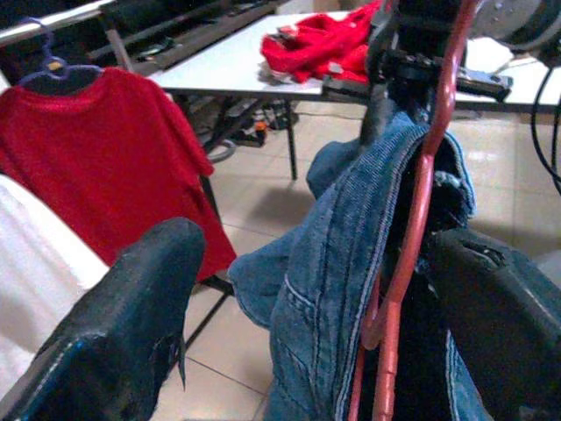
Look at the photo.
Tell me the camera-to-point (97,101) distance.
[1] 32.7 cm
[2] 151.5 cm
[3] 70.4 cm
3

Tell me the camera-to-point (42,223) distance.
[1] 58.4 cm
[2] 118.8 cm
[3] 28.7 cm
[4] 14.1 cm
1

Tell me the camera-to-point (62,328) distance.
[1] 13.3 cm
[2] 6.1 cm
2

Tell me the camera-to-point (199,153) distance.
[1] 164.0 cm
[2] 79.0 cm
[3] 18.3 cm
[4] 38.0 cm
2

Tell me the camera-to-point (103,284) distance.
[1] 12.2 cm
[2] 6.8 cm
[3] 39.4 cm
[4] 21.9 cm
2

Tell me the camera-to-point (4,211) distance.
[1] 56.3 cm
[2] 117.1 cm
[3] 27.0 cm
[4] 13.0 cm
1

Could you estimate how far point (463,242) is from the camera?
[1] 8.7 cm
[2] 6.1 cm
1

